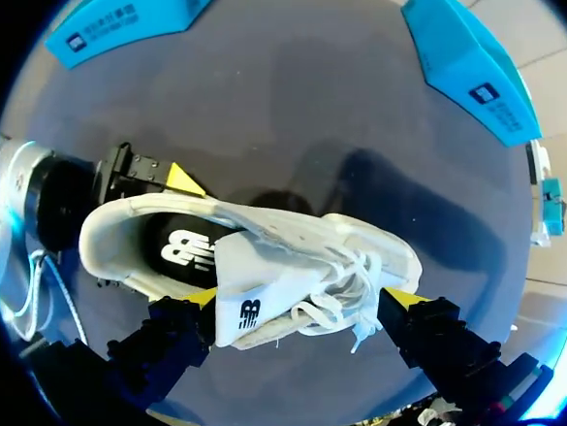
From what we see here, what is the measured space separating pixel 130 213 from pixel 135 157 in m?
0.082

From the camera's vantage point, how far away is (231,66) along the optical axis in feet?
0.661

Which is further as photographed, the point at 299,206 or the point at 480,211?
the point at 480,211

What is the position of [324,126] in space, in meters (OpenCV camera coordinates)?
(0.044, -0.098, 0.213)

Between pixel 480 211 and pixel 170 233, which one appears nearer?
pixel 170 233

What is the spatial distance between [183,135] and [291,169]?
0.127 metres

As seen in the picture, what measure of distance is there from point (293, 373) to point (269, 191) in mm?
228

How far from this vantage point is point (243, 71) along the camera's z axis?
8.00 inches

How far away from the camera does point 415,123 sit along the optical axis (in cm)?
22.9

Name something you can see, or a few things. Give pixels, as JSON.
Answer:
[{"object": "shoe", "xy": [301, 244]}, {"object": "tongue", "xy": [248, 302]}]

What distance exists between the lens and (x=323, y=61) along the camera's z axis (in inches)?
8.47

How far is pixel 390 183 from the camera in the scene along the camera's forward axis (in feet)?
0.725

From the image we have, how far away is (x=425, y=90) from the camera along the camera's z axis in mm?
235

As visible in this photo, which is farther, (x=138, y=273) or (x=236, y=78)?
(x=236, y=78)

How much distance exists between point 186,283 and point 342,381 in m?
0.251

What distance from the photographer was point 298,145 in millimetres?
209

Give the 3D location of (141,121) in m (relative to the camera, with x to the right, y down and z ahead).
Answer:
(-0.178, -0.111, 0.189)

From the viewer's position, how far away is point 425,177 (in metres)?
0.228
